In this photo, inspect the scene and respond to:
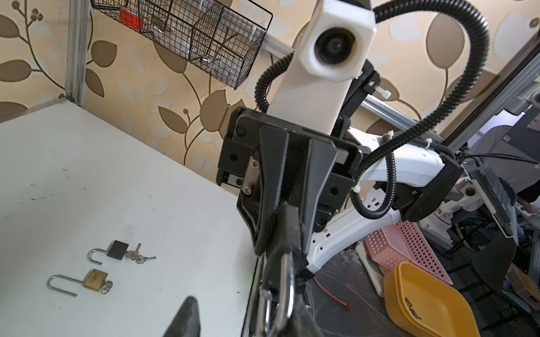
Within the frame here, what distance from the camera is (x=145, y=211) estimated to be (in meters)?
0.56

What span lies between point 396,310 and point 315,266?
0.37 meters

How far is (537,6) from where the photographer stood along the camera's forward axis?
1.832ft

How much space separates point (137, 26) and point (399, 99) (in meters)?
0.64

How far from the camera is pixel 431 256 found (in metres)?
0.93

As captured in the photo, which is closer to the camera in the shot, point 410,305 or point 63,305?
point 63,305

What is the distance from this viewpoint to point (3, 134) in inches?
20.25

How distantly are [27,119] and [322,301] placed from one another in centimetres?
87.8

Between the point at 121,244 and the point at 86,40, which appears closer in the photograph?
the point at 121,244

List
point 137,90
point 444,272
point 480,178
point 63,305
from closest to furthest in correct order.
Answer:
point 63,305, point 480,178, point 137,90, point 444,272

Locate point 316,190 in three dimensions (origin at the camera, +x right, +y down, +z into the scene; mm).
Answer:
(25, 12, 143)

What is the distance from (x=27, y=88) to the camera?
59.7cm

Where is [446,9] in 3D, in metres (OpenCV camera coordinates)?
(0.088, -0.075, 0.135)

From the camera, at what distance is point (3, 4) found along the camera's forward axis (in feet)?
1.53

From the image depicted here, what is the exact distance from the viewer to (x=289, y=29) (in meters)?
0.62

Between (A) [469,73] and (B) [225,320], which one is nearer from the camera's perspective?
(A) [469,73]

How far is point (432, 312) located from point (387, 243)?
0.21 meters

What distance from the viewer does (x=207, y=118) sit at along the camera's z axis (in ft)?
2.48

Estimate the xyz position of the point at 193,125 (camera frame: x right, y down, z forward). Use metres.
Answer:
(-0.249, -0.128, 0.774)

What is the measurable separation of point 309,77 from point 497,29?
65.0 centimetres

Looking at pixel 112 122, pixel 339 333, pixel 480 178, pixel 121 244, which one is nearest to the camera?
pixel 121 244

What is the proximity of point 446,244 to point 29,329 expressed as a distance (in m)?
1.48

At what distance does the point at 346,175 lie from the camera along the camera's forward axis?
0.656ft
